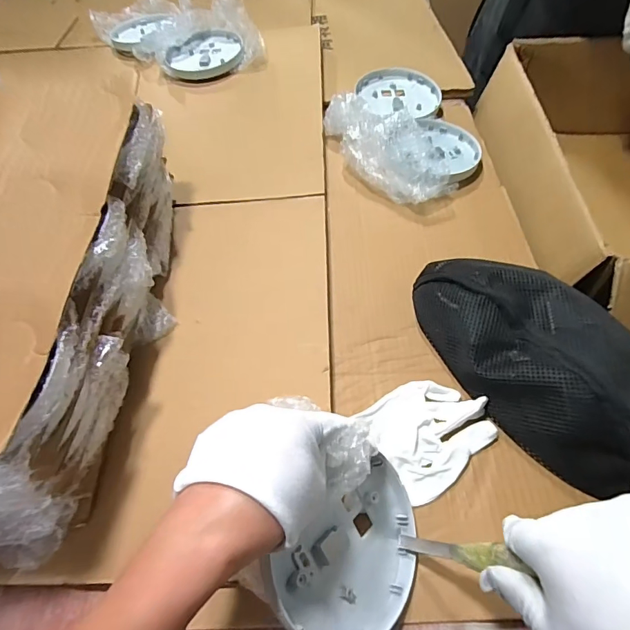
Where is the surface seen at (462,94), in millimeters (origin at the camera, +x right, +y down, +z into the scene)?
(248, -372, 711)

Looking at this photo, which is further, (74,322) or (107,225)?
(107,225)

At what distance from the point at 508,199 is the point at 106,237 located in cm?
49.8

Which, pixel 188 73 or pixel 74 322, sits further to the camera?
pixel 188 73

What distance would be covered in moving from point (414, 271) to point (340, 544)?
0.31m

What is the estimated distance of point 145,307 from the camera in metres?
0.45

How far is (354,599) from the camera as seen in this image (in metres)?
0.31

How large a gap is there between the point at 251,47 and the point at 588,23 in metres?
0.54

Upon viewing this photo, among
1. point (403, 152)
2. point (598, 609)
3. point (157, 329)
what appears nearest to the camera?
point (598, 609)

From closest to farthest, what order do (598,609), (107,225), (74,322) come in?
(598,609) < (74,322) < (107,225)

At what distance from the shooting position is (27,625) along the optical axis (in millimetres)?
323

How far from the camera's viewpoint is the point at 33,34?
2.659 feet

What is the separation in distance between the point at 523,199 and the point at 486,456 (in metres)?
0.34

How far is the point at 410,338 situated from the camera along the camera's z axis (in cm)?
45.8

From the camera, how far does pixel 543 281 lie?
42.4 centimetres

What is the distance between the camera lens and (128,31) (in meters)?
0.79

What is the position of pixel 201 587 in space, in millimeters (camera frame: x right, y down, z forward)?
(-56, 135, 210)

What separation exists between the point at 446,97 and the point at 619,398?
0.58 m

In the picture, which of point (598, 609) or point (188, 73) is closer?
point (598, 609)

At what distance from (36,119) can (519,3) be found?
2.487 ft

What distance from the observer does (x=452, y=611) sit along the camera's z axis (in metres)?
0.33

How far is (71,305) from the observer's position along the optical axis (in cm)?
31.6

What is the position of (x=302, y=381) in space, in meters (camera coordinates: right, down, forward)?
(-0.012, 0.066, 0.415)
